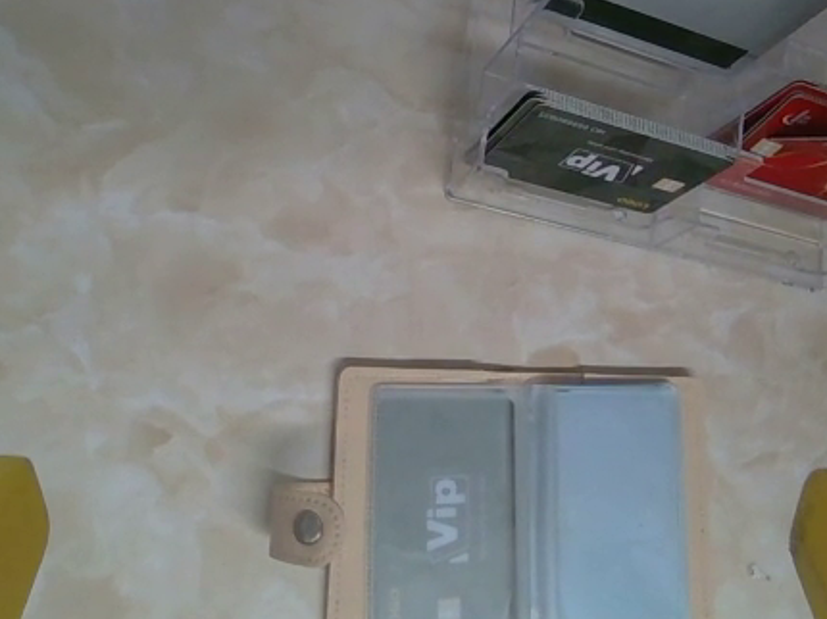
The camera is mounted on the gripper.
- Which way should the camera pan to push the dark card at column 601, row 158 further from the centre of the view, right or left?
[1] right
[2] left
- [2] left
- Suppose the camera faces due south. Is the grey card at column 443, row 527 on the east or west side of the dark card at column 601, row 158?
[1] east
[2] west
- [1] east
